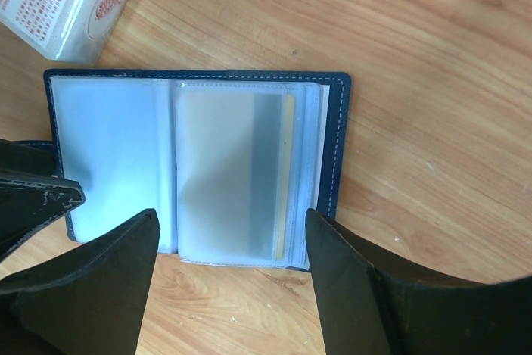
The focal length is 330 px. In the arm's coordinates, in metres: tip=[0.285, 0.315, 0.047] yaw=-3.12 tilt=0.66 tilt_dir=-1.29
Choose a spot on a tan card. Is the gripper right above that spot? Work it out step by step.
Tan card: at (285, 173)
Spot straight below the gripper: (227, 206)
Error right in the picture ≈ 0.028 m
Error up in the picture ≈ 0.018 m
Picture right, in the arm's axes = (cos(yaw), sin(yaw)) = (cos(-3.12), sin(-3.12)) = (-1.000, -0.022)
Picture up, in the arm's axes = (-sin(yaw), cos(yaw)) = (0.022, -1.000)
Move = error right * picture right + error up * picture up = 0.028 * (-1.000, -0.022) + 0.018 * (0.022, -1.000) = (-0.028, -0.019) m
Target = tip + move = (0.285, 0.315) + (-0.028, -0.019) = (0.257, 0.296) m
Length of the move = sqrt((-0.028)^2 + (-0.019)^2) = 0.034 m
Lined up (within 0.02 m)? 0.034 >= 0.02, so no
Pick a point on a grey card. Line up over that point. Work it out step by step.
Grey card: at (231, 166)
Spot straight below the gripper: (227, 206)
Error right in the picture ≈ 0.002 m
Error up in the picture ≈ 0.022 m
Picture right, in the arm's axes = (cos(yaw), sin(yaw)) = (cos(-3.12), sin(-3.12)) = (-1.000, -0.022)
Picture up, in the arm's axes = (-sin(yaw), cos(yaw)) = (0.022, -1.000)
Move = error right * picture right + error up * picture up = 0.002 * (-1.000, -0.022) + 0.022 * (0.022, -1.000) = (-0.002, -0.022) m
Target = tip + move = (0.285, 0.315) + (-0.002, -0.022) = (0.283, 0.293) m
Length of the move = sqrt((-0.002)^2 + (-0.022)^2) = 0.022 m
Lined up already (within 0.02 m)? 0.022 >= 0.02, so no
